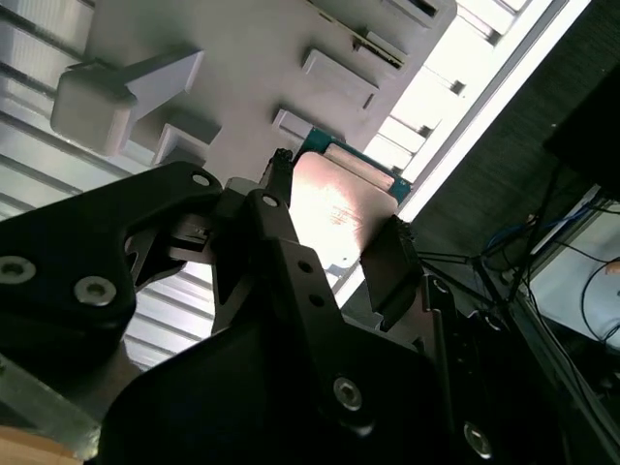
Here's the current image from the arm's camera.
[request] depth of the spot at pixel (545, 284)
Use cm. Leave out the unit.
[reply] 126.2
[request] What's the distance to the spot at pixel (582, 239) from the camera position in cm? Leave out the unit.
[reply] 116.5
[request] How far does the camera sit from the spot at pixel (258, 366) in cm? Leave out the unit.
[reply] 6.9
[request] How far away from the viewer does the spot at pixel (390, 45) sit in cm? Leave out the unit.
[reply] 25.6
